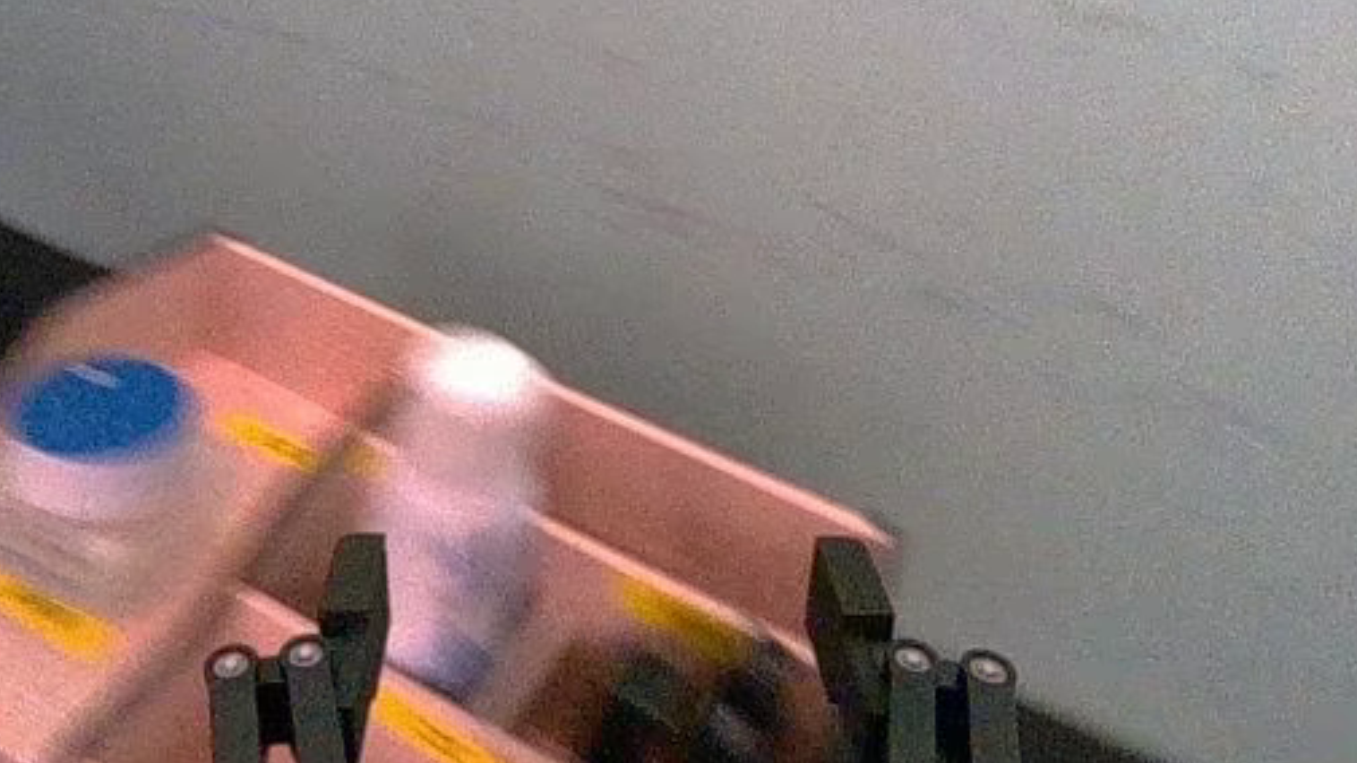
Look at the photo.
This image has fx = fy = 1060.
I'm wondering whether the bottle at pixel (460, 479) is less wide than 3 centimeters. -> no
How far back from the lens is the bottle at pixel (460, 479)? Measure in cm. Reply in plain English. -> The camera sees the bottle at pixel (460, 479) at a depth of 26.9 centimeters.
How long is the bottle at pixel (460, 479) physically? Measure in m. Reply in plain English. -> Physically, the bottle at pixel (460, 479) is about 0.101 meters in length.
